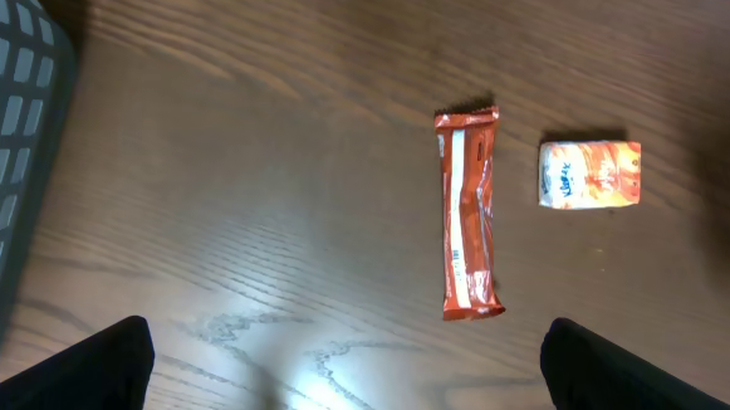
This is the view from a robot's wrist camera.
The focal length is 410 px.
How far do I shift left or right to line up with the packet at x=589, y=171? Right: 19.8 centimetres.
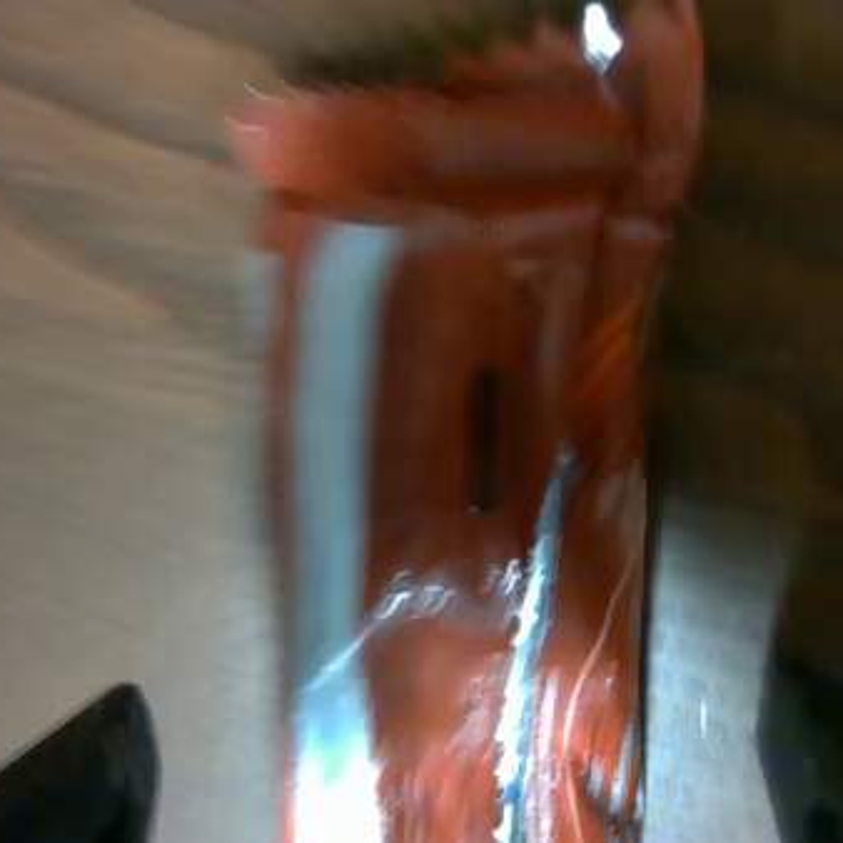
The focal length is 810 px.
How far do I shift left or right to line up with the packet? Right: 0.5 centimetres.
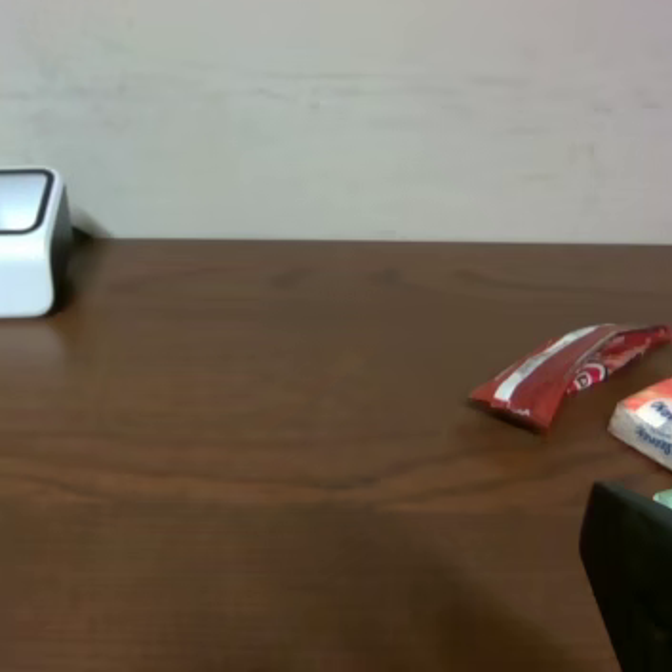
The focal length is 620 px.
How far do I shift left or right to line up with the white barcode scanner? Left: 18.8 centimetres.
